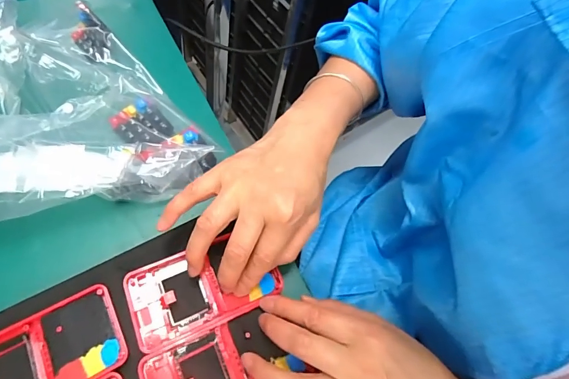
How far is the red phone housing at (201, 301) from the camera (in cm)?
29.9
